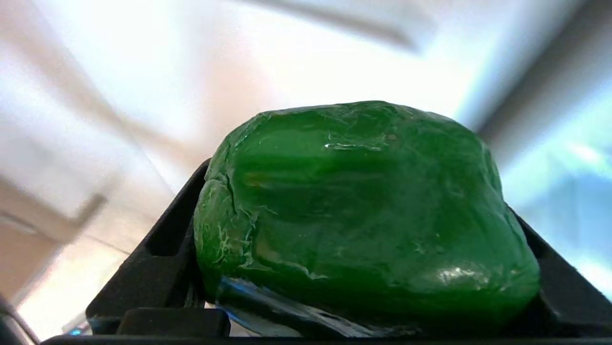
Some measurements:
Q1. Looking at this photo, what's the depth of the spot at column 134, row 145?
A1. 557 mm

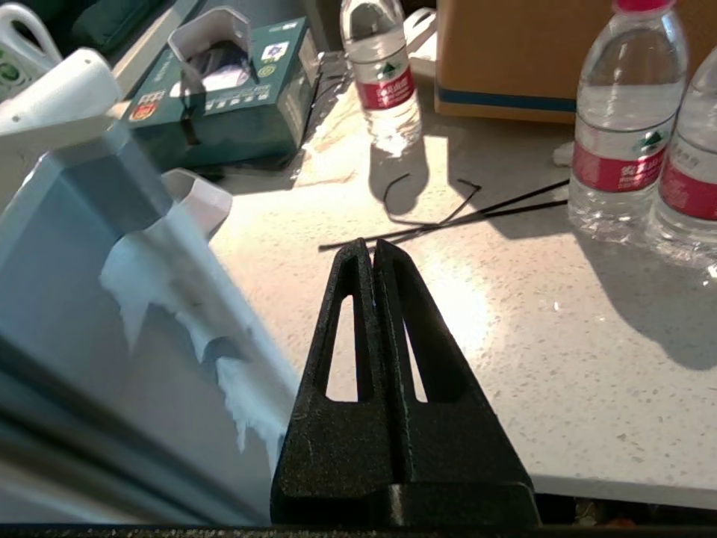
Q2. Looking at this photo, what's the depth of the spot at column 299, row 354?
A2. 435 mm

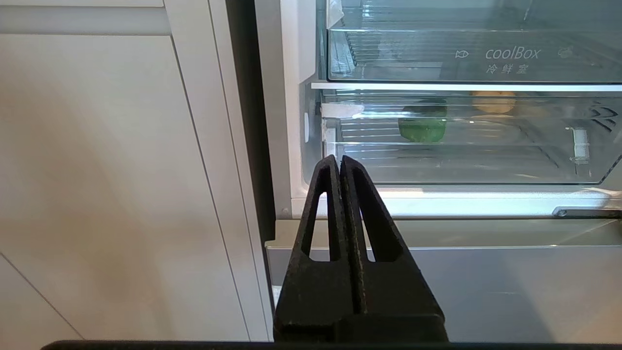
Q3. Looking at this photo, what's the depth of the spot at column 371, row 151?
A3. 534 mm

